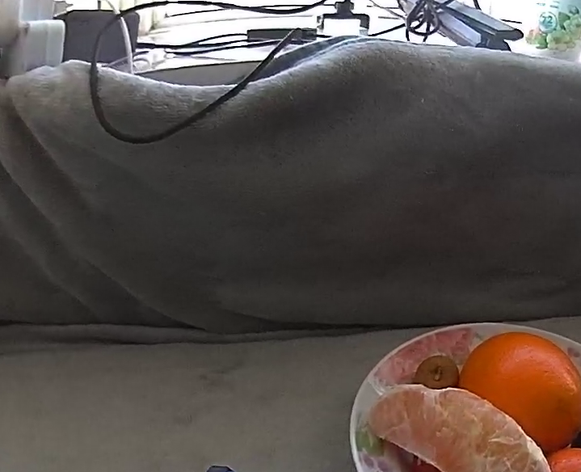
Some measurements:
Query: Depth reading at the grey blanket at 94,448, in mm?
Result: The depth is 267 millimeters.
Query: dist the small brownish fruit at 435,371 to the peeled citrus segment at 475,457, in mm?
Result: They're about 71 millimeters apart.
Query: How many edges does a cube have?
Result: 12 edges
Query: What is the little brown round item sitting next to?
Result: It is next to the whole orange, on the floral dish.
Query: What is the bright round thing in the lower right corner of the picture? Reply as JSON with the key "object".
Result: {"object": "orange"}
Query: Figure out the depth difference between point 289,298 and the closer point 289,433
In mm, please.
Result: by 73 millimeters
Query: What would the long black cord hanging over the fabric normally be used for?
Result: carrying power or data
Query: Work out whether the peeled citrus segment at 475,457 or the small brownish fruit at 435,371 is the more distant one.
Result: the small brownish fruit
